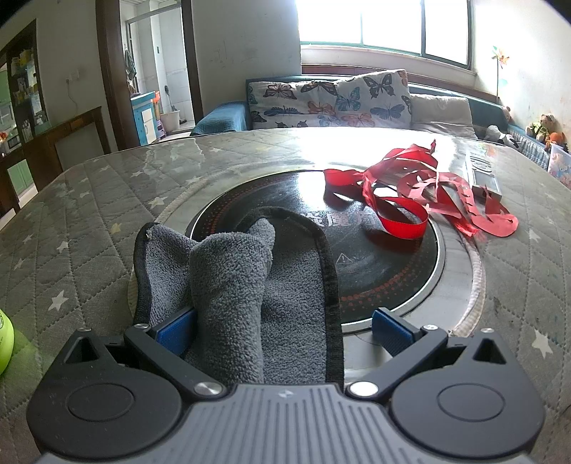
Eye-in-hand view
Question: Work out how far the surface at column 150, row 78 is from the camera's viewpoint. A rough figure will do. Spell it out.
Answer: Two hundred ninety-six centimetres.

Question: Find the distance between the surface at column 102, row 136 and the camera. A rough figure will do. Spell it out.
Answer: One hundred sixty-eight centimetres.

Question: Checking: how far is the surface at column 94, row 67 from my camera right now? A rough figure will do. Spell it out.
Answer: One hundred thirty-three centimetres.

Question: Next, the distance between the surface at column 235, row 67 and the surface at column 94, row 67. A rough figure will do. Spell it out.
Answer: One hundred twenty-two centimetres.

Question: How far away from the viewer does the surface at column 248, row 326 sit? A rough figure will do. Spell it out.
Answer: Twelve centimetres.

Question: Compute the depth of the surface at column 235, row 67 in camera coordinates. A rough figure will do. Spell it out.
Answer: One hundred fifty-two centimetres.

Question: What's the z-distance of the surface at column 67, row 272 from the camera? A rough figure will do. Spell it out.
Answer: Eighteen centimetres.

Question: Tell me the distance from the viewpoint to the surface at column 415, row 196. A rough figure will do. Spell it out.
Answer: Twenty-four centimetres.

